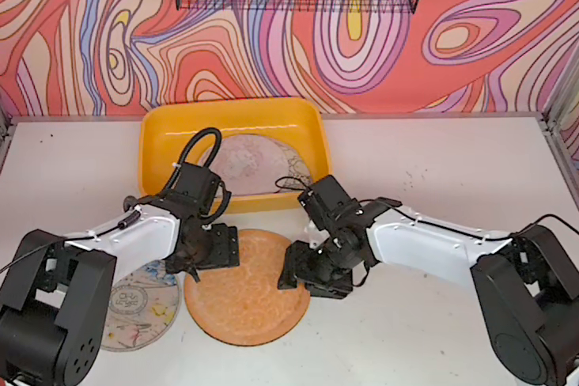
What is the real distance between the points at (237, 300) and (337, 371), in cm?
19.2
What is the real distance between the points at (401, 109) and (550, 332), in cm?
78.5
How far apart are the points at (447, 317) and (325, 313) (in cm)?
20.2
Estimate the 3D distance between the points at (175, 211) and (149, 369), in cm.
32.5
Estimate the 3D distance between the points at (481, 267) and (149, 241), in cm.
35.2
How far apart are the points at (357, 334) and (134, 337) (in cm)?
35.6
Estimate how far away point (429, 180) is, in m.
1.123
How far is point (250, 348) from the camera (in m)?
0.917
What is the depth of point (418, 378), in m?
0.891
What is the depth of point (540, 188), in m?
1.117
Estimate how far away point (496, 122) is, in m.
1.257
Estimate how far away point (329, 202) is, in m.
0.804
